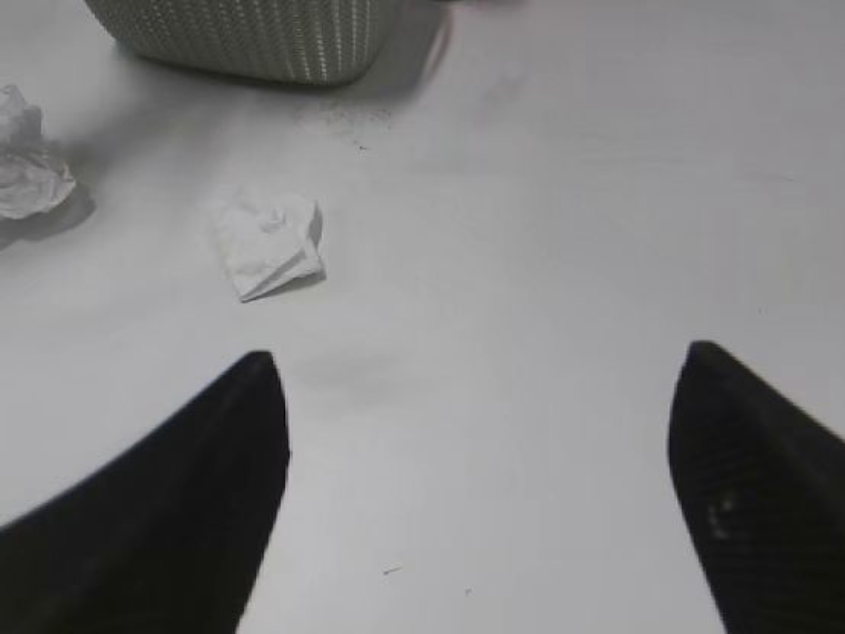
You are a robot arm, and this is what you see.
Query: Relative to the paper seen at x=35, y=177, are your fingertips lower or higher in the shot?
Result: In the shot, the fingertips appear lower than the paper seen at x=35, y=177.
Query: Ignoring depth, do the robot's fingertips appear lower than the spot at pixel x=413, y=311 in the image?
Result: Yes.
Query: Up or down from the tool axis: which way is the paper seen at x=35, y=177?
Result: Move down.
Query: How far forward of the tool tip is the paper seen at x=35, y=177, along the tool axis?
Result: 29.4 cm ahead.
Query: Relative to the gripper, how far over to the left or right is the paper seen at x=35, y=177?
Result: It's 23.6 cm left.
